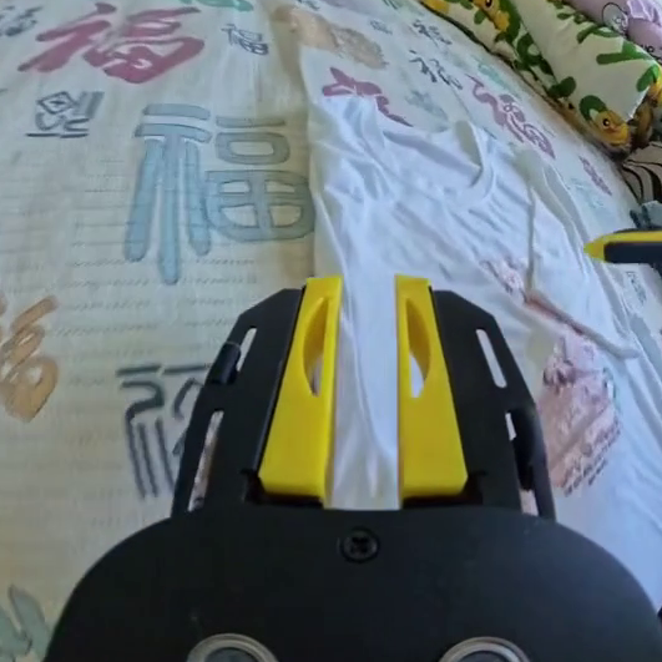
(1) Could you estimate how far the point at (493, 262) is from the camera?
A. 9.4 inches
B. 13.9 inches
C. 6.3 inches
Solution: B
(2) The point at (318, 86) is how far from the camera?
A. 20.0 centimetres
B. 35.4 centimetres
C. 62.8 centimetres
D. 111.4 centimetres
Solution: B
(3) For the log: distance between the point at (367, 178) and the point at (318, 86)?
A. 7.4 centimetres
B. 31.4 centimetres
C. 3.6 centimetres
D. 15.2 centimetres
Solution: D
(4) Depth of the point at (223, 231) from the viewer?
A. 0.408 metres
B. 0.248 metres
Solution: B
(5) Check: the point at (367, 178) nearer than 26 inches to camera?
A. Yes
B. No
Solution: A
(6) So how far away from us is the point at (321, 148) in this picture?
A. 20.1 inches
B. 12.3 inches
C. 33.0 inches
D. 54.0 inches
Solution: B
